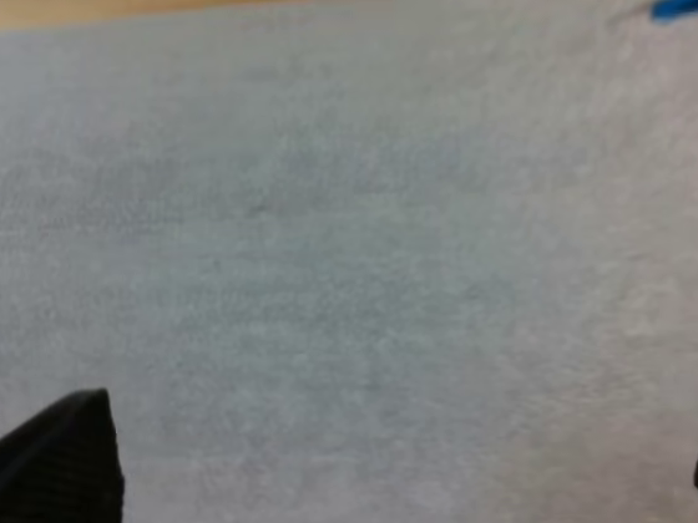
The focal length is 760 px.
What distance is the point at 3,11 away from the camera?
2.151 ft

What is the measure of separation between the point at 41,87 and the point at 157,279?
0.214 meters

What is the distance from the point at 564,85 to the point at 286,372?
0.268 metres

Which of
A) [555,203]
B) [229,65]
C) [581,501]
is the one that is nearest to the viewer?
[581,501]

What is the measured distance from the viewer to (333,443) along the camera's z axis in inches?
16.64

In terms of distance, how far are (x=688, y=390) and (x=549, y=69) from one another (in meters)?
0.238

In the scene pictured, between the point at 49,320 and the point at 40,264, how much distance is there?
45mm

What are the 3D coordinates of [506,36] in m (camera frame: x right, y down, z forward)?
(0.113, -0.161, 0.544)

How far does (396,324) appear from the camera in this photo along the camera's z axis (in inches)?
17.77

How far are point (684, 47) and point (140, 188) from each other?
384 millimetres

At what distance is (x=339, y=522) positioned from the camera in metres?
0.402

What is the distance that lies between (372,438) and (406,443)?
0.064 ft

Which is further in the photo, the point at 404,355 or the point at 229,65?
the point at 229,65

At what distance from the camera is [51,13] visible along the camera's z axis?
0.643 meters

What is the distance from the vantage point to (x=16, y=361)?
483 millimetres

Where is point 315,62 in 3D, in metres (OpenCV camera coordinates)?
(-0.024, -0.147, 0.563)

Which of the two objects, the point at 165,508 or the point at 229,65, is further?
the point at 229,65

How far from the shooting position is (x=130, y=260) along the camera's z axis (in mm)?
507

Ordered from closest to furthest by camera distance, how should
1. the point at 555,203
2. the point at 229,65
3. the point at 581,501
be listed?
1. the point at 581,501
2. the point at 555,203
3. the point at 229,65

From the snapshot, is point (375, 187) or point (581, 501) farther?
point (375, 187)

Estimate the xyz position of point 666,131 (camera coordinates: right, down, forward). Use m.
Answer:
(0.201, -0.083, 0.482)

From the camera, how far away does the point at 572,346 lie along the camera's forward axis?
425mm

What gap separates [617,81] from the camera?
0.508 m
